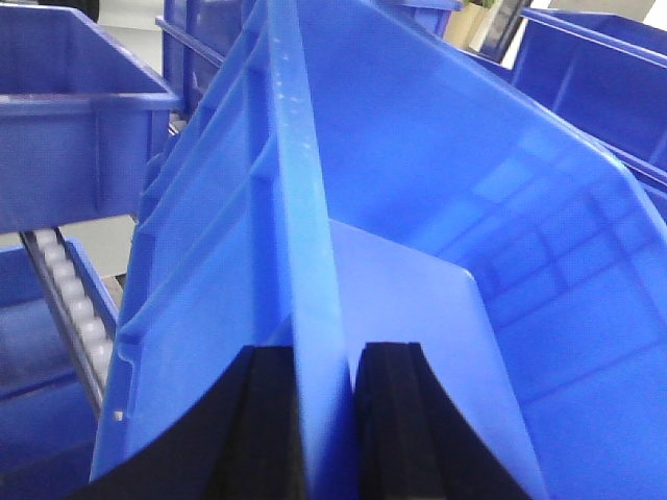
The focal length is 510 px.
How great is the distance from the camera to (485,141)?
360 millimetres

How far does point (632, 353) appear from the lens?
342 mm

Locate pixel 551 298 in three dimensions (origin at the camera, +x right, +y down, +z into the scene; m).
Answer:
(0.178, 0.055, 0.399)

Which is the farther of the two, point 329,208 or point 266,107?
point 329,208

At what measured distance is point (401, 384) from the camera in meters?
0.090

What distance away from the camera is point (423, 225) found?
0.418 m

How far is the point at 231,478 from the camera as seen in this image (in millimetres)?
69

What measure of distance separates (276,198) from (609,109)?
875mm

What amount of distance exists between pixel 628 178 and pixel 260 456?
0.396m

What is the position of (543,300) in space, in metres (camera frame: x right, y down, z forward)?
(0.174, 0.058, 0.403)

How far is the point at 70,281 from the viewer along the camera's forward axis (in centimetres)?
58.2

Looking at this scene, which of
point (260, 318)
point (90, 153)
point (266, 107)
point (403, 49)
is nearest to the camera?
point (260, 318)

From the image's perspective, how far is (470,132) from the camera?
353 millimetres

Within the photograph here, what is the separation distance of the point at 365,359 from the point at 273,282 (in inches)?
1.37

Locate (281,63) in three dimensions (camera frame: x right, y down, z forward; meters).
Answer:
(-0.012, -0.052, 0.162)

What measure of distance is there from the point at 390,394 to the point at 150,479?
0.040 meters

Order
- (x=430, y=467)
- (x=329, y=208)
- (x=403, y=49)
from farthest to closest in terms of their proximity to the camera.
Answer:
(x=329, y=208)
(x=403, y=49)
(x=430, y=467)

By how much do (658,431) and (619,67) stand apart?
69.5 cm

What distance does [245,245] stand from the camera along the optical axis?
13.7 cm

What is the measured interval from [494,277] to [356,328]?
6.41 inches

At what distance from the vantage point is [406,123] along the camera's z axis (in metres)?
0.339

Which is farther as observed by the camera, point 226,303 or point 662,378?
point 662,378

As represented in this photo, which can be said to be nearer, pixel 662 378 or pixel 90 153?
pixel 662 378
